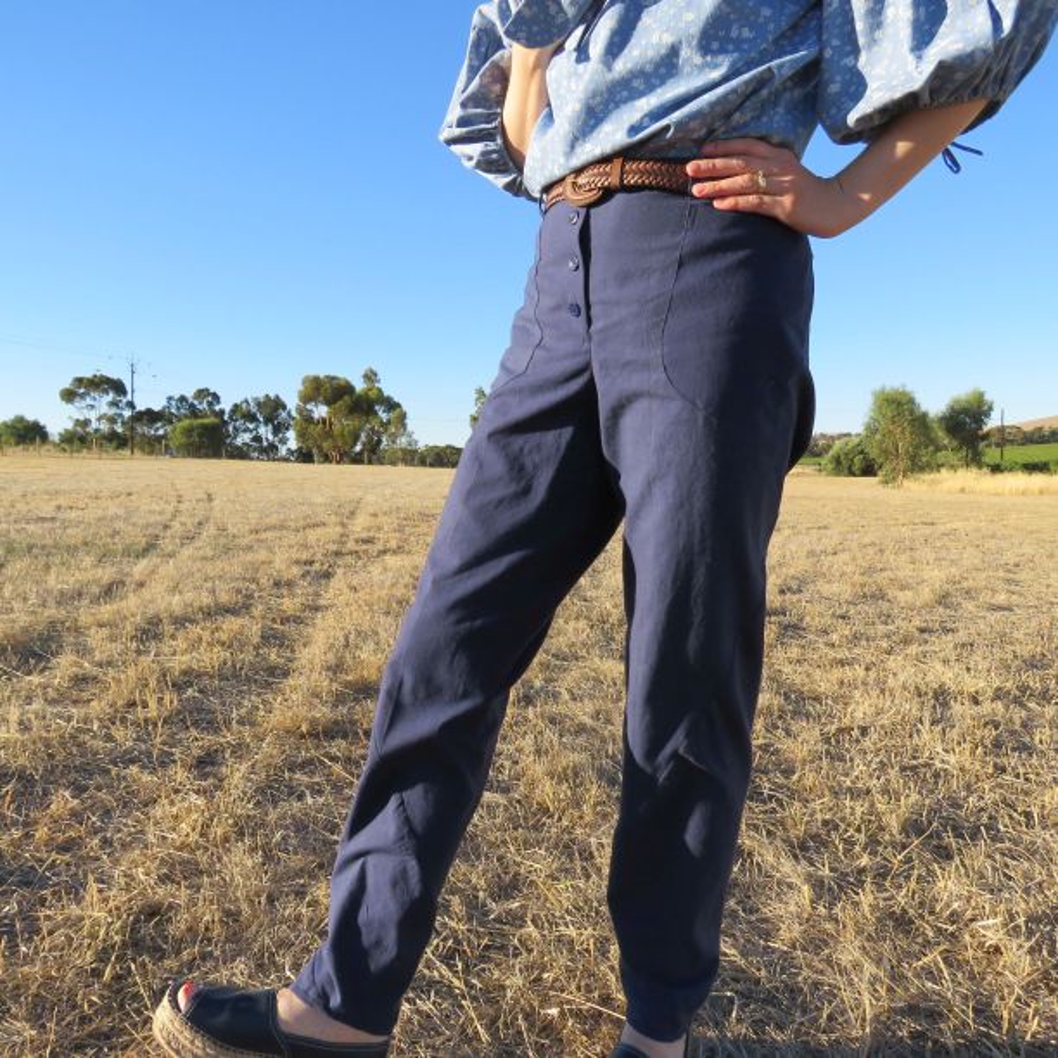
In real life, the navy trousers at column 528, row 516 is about 3 feet long.
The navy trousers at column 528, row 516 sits 4 feet from the camera.
